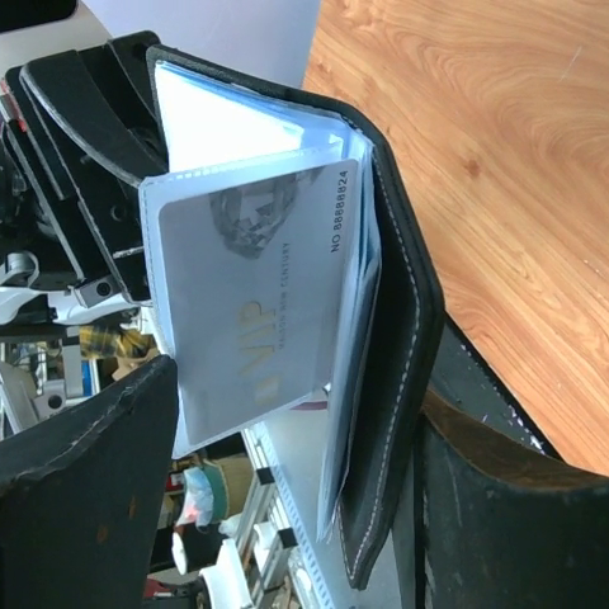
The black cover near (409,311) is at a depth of 93 millimetres.
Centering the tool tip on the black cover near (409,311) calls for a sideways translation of 25 millimetres to the right.
